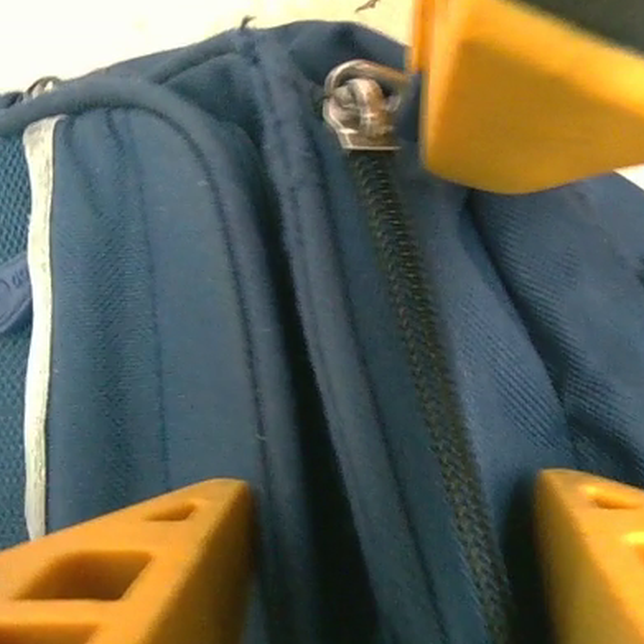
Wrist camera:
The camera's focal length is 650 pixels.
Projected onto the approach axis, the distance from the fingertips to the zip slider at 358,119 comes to 4.1 cm.
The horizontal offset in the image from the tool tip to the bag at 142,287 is 4.8 cm to the left.
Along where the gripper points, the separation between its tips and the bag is 4.0 cm.
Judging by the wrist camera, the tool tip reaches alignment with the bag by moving up.
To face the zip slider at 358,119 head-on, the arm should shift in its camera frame up.
